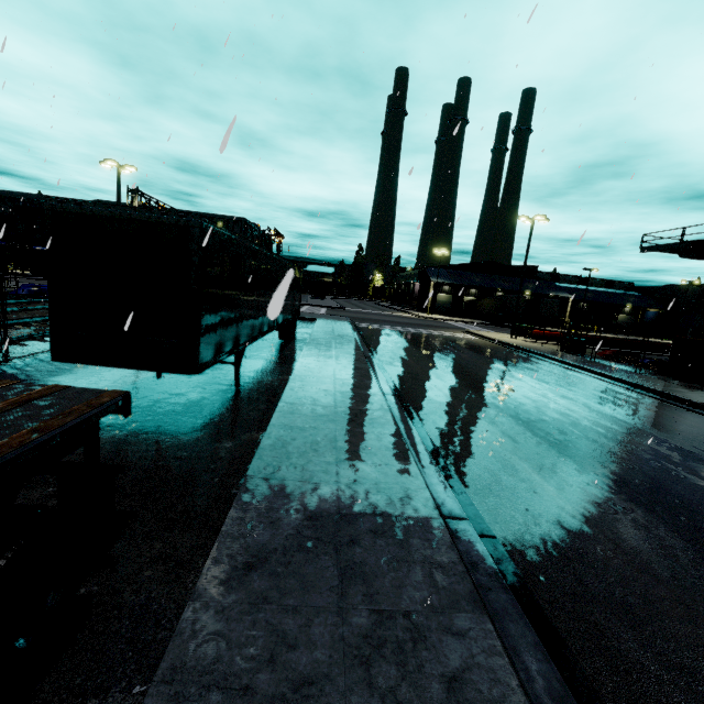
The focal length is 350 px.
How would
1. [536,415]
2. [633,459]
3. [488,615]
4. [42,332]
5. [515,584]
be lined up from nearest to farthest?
[488,615] < [515,584] < [633,459] < [536,415] < [42,332]

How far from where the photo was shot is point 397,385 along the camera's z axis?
1138 centimetres

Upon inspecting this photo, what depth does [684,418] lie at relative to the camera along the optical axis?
11258mm

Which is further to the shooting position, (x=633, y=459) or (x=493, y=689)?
(x=633, y=459)

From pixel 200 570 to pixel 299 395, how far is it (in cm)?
486

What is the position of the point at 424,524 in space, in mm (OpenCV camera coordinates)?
(846, 2021, 4133)

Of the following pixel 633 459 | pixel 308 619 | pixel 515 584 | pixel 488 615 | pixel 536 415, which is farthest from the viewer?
pixel 536 415

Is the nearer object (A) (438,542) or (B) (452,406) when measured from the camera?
(A) (438,542)

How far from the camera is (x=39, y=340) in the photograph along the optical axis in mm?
10727

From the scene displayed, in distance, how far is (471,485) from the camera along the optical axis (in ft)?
18.5

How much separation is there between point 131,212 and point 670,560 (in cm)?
933

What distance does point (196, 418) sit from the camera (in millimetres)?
7551

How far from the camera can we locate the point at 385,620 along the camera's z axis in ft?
9.38

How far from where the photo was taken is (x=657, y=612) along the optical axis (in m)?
3.58

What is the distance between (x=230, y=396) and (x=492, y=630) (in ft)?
25.3

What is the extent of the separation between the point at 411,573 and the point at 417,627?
21.8 inches

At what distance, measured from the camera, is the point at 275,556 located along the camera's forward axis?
341cm

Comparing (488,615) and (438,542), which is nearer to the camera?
(488,615)

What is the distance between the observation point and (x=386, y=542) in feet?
12.3

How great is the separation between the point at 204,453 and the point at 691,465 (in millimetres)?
9880

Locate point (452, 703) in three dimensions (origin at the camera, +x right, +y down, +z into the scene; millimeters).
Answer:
(665, 2323, 2326)

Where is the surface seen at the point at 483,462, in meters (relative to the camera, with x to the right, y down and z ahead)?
(2.44, 2.05, 6.52)

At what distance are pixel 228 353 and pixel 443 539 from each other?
20.4 ft
